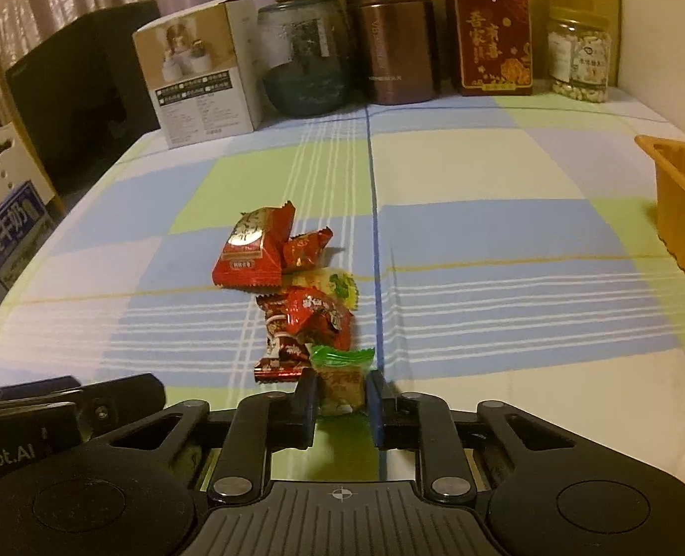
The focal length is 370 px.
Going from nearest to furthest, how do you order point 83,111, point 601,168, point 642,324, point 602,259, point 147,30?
point 642,324 → point 602,259 → point 601,168 → point 147,30 → point 83,111

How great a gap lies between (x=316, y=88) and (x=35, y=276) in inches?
15.46

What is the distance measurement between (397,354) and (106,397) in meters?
0.13

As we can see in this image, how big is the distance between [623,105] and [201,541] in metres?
0.65

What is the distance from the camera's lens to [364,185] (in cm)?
30.4

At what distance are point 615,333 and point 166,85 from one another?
520 millimetres

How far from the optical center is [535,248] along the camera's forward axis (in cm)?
21.6

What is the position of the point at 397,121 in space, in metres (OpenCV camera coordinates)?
(0.063, -0.180, 0.400)

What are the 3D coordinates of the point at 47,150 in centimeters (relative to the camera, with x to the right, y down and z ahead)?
(-68.6, -30.6, 62.9)

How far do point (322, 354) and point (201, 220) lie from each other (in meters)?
0.21

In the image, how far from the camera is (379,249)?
9.45 inches

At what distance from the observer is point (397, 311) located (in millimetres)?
199

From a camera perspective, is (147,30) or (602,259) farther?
(147,30)

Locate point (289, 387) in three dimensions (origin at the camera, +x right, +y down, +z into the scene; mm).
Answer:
(-26, 52, 173)

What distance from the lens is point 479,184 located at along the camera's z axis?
27.8 cm

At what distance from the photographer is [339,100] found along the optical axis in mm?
442

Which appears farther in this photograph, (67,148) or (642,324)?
(67,148)

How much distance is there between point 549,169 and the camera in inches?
11.14

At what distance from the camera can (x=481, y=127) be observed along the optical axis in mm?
361

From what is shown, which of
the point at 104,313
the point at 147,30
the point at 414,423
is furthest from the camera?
the point at 147,30

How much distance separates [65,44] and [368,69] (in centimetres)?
60.8

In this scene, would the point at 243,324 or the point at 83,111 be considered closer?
the point at 243,324

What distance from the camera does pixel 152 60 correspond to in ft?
1.21
